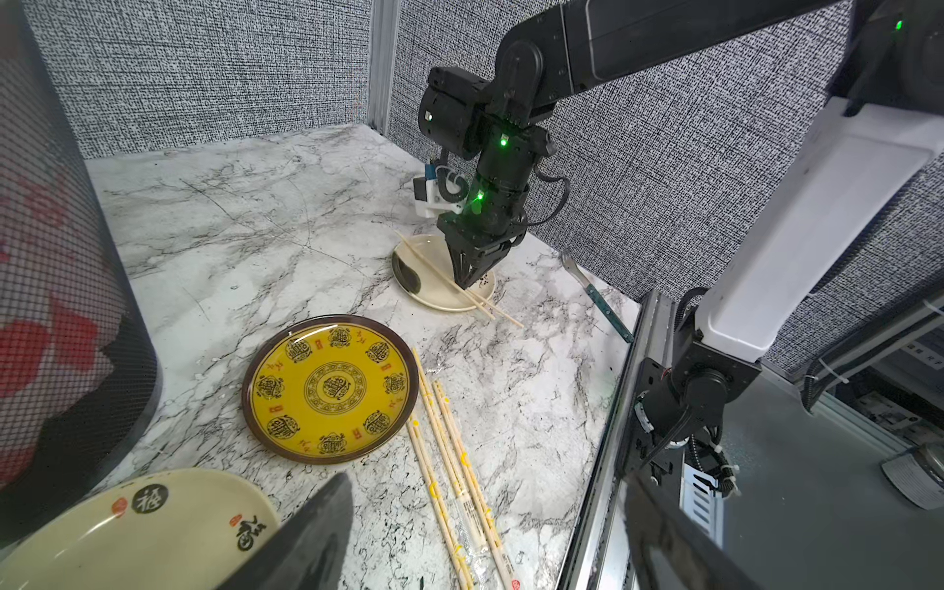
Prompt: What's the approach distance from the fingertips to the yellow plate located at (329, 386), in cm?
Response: ~18.0 cm

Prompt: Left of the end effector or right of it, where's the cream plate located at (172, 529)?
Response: left

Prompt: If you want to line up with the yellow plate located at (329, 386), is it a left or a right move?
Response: left

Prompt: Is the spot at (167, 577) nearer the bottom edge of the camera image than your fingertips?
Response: yes

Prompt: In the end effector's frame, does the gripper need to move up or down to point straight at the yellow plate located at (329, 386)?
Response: down

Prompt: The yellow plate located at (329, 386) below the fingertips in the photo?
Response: no

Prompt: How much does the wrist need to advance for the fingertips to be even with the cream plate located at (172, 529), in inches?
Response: ~2.6 in

